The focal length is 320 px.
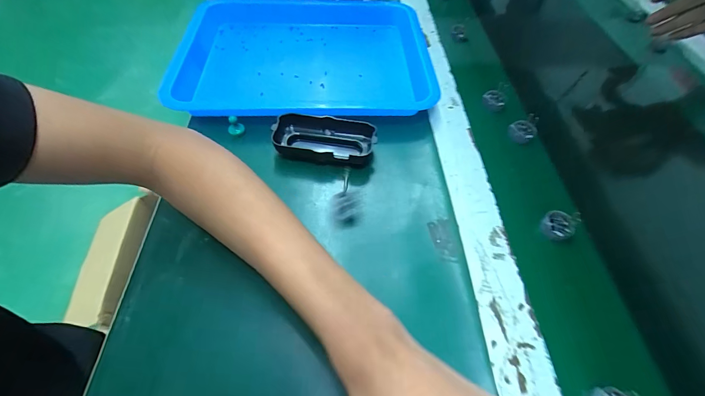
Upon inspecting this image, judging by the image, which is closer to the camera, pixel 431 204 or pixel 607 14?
pixel 431 204

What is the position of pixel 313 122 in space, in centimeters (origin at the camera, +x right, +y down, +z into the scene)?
(-4.5, -8.7, 36.8)

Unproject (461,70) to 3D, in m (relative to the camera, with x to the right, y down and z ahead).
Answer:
(0.177, -0.208, 0.523)

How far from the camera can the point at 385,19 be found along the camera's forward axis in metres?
0.52

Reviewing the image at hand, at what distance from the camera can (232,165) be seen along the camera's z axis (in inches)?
10.48

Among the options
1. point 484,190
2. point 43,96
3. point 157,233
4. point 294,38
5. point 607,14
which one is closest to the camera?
point 43,96

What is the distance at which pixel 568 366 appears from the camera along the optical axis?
0.49m

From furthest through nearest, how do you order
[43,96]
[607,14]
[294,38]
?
[607,14]
[294,38]
[43,96]

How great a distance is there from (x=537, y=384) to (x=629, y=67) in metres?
0.56

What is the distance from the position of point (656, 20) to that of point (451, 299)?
1.641ft

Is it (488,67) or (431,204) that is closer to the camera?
(431,204)

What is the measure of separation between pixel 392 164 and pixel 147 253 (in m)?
0.26

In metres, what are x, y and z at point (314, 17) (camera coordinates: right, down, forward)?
(-0.062, -0.294, 0.522)

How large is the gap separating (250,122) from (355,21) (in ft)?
0.90

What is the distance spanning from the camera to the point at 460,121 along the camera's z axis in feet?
1.32

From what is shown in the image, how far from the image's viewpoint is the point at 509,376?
0.24 meters

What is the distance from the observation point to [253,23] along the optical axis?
20.37 inches

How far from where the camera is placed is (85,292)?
0.79 metres

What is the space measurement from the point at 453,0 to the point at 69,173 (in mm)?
701

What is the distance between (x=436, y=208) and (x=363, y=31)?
1.206 feet

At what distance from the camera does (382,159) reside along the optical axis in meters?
0.36

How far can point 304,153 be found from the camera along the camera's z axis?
0.34 m

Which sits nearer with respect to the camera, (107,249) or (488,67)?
(488,67)
